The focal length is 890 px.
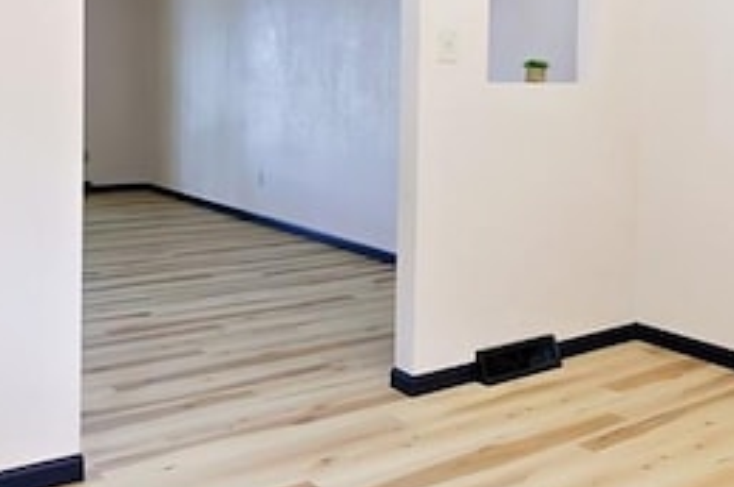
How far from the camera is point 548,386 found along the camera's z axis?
3.19 metres

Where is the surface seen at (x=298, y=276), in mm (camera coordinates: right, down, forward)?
(-367, 169, 5086)

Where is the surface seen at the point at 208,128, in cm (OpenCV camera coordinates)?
(-136, -102, 786)

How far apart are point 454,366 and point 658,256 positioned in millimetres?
1042

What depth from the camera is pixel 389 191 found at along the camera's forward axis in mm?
5496

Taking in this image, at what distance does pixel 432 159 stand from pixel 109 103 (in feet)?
21.5

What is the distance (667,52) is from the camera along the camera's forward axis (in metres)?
3.44

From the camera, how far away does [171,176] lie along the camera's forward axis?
342 inches

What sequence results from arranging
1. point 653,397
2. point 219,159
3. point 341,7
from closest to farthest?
point 653,397, point 341,7, point 219,159

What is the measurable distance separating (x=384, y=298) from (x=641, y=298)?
136 cm

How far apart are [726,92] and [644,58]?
422 millimetres

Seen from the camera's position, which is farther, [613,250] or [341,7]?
[341,7]

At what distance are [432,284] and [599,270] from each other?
857 mm

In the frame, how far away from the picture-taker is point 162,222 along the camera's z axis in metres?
7.06

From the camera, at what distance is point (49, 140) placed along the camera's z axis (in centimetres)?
232

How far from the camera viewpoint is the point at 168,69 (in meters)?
8.60

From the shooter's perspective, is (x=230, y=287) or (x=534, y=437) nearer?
(x=534, y=437)

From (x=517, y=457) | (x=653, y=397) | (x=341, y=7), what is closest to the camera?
(x=517, y=457)

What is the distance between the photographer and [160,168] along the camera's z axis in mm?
8953

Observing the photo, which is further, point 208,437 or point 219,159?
point 219,159

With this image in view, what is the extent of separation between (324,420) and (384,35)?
316cm

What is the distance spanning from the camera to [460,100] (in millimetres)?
3066

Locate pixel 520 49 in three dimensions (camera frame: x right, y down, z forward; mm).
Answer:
(796, -1007, 4487)
